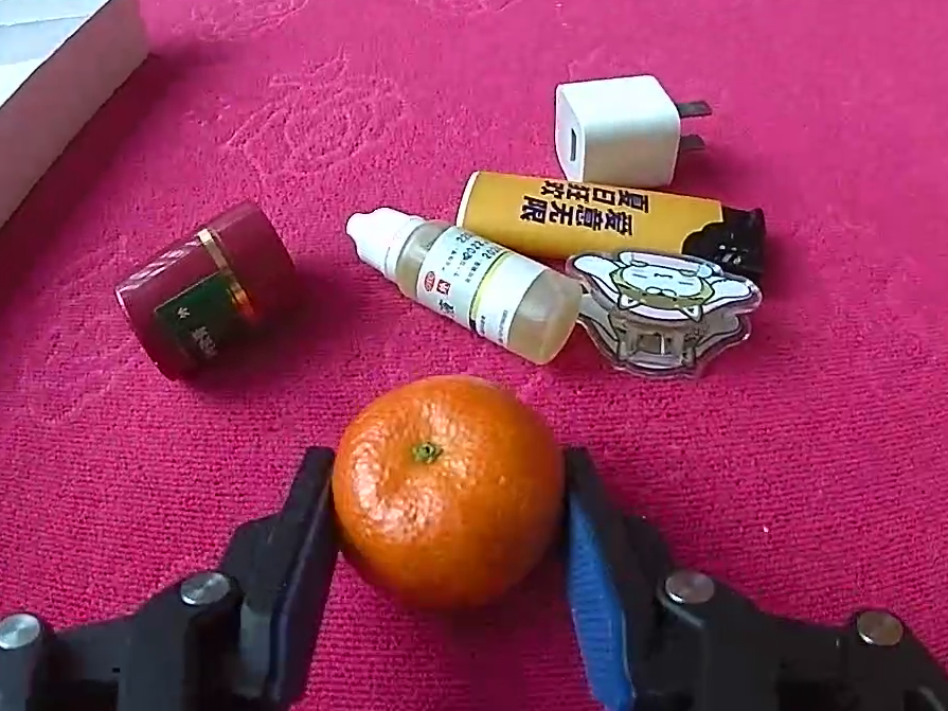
[request] The small dropper bottle @ 525,306: how wide?
A. 0.036 m
B. 0.019 m
[reply] B.
[request] closer to camera: the white charger plug @ 613,129 or the small dropper bottle @ 525,306?
A. the small dropper bottle
B. the white charger plug
[reply] A.
